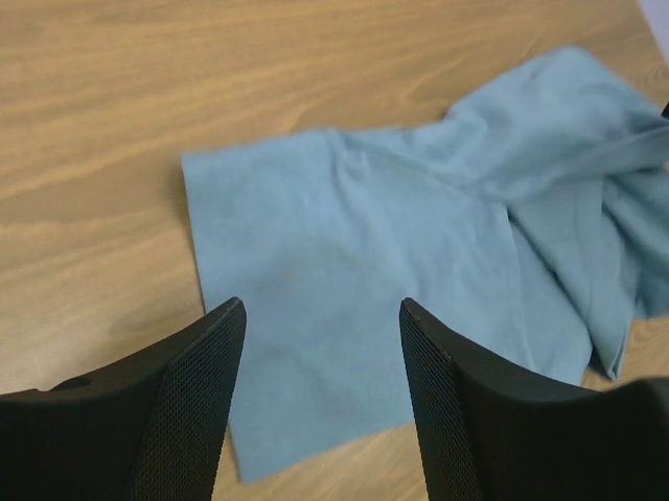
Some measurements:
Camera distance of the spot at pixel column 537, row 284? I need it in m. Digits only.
0.316
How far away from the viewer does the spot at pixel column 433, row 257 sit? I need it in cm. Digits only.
28.9
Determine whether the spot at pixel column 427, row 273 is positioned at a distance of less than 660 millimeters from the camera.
Yes
